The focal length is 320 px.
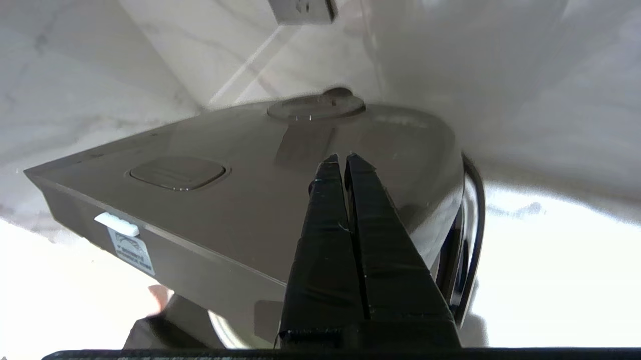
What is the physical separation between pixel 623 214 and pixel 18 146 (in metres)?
0.880

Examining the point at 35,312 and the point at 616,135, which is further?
the point at 35,312

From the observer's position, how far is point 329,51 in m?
0.440

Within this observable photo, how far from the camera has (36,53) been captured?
0.534m

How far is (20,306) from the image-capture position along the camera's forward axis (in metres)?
0.620

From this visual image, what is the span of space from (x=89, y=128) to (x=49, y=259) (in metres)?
0.305

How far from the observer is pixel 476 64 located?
34.5cm

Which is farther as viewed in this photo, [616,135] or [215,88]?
[215,88]

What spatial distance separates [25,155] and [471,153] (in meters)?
0.727

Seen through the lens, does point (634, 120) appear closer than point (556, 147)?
Yes

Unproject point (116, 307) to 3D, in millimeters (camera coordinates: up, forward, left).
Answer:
(-215, 550, 351)

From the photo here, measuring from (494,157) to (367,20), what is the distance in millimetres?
245

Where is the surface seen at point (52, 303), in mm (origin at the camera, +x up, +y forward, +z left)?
(-227, 600, 504)

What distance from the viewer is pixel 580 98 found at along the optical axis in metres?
0.316

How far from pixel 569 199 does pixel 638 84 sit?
15.0 centimetres

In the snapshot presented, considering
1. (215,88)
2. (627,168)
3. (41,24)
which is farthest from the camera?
(215,88)

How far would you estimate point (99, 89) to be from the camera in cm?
62.1

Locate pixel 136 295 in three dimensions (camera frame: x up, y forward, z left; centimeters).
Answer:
(-19.6, 55.3, 31.9)

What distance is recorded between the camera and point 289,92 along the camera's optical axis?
22.28 inches

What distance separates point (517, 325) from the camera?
0.339 m

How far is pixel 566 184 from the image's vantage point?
0.397 meters

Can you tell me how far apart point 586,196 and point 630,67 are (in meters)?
0.166

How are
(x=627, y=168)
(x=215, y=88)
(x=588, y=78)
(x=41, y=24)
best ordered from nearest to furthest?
(x=588, y=78), (x=627, y=168), (x=41, y=24), (x=215, y=88)
